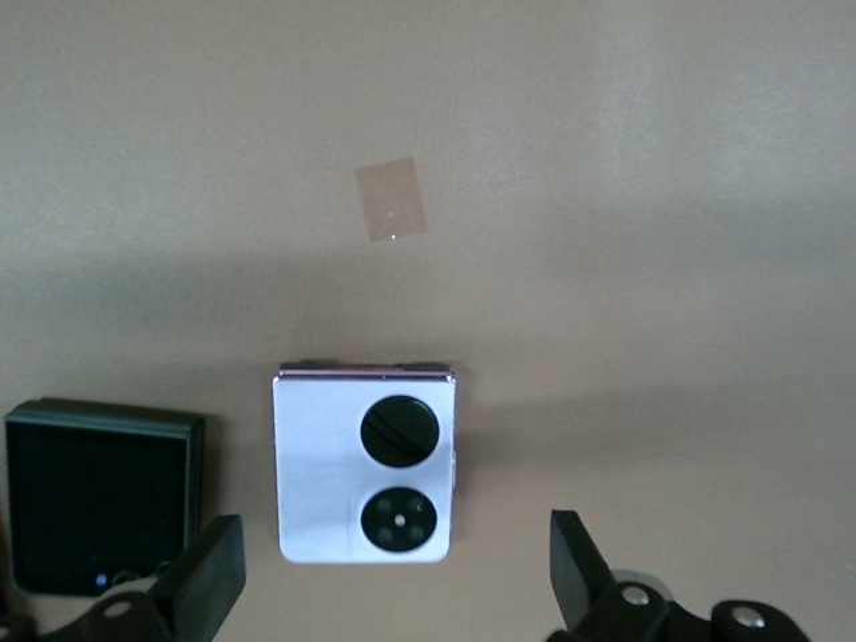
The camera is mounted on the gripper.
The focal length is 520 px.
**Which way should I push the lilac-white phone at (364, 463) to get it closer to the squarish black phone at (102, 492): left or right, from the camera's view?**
left

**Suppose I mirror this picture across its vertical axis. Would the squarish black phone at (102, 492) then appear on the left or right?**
right

